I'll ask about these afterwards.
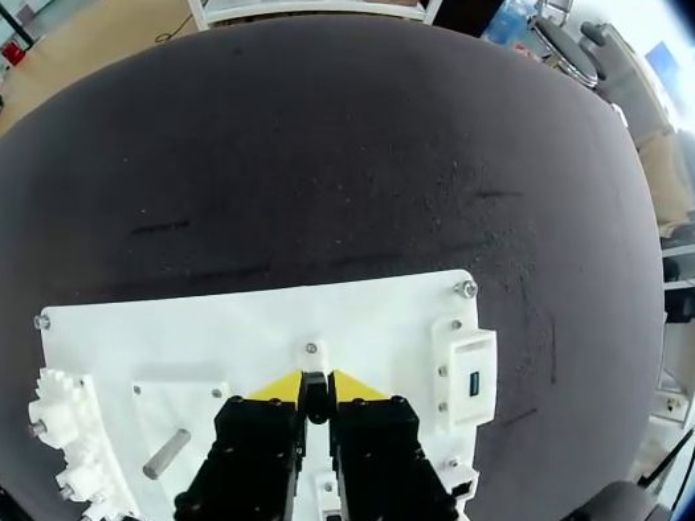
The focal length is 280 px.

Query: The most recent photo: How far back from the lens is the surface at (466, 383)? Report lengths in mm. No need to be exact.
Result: That's 116 millimeters.
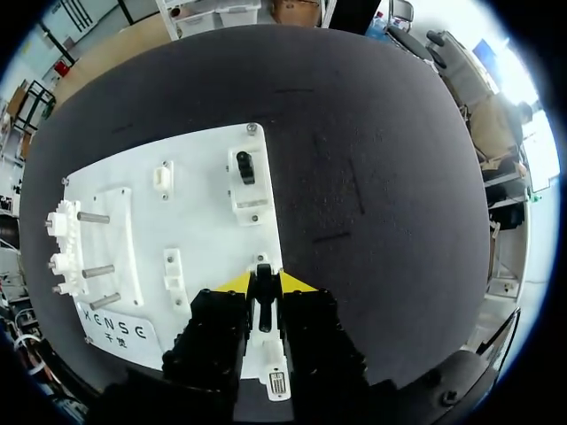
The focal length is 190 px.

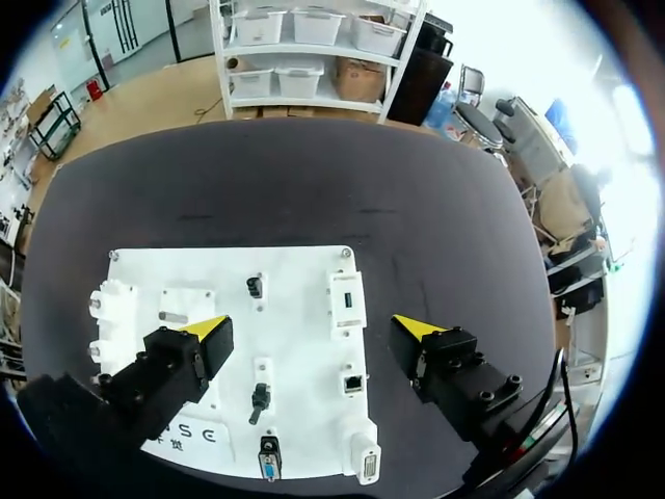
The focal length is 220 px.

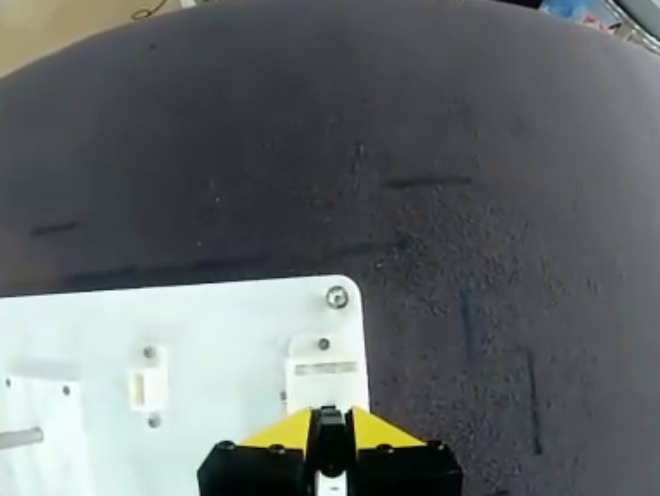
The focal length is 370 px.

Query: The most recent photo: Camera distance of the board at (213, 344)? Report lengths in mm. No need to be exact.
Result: It's roughly 147 millimeters from the lens.
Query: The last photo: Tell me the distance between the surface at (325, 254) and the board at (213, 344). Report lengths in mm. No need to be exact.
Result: Straight line: 64 millimeters.
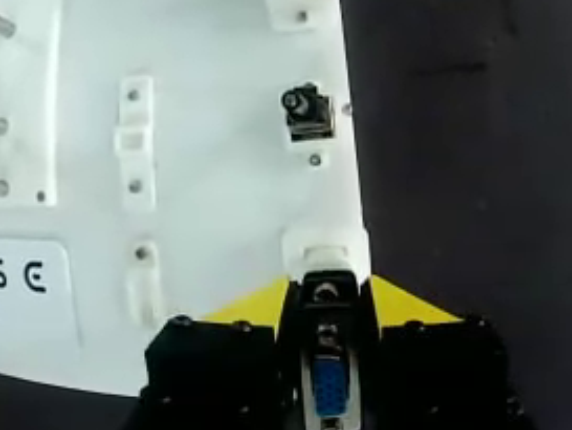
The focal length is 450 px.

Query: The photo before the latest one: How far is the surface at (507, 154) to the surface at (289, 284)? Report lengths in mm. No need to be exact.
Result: 138 millimeters or so.
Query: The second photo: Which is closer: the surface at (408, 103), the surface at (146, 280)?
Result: The surface at (146, 280) is closer.
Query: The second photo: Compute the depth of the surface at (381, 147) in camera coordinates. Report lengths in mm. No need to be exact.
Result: 177 millimeters or so.
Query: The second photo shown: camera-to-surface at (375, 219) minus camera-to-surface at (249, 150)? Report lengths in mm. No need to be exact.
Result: Depth difference is 29 millimeters.
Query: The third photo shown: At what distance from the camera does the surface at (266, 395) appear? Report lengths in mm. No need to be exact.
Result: 136 millimeters or so.
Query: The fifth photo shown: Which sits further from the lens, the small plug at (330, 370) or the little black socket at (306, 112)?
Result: The little black socket is the farther one.
